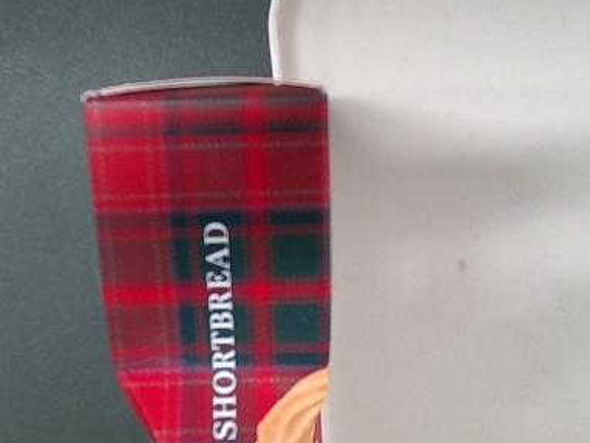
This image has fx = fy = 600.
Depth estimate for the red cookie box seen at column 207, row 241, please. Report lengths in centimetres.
9.7 centimetres, roughly.

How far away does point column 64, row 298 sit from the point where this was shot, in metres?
Around 0.237 metres.

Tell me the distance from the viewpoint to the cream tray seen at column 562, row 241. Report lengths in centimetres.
Roughly 24.3 centimetres.

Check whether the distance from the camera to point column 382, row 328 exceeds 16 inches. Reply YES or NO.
NO

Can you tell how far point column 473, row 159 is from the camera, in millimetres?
The depth is 236 millimetres.

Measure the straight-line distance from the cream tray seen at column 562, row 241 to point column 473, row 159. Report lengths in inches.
I get 2.0 inches.

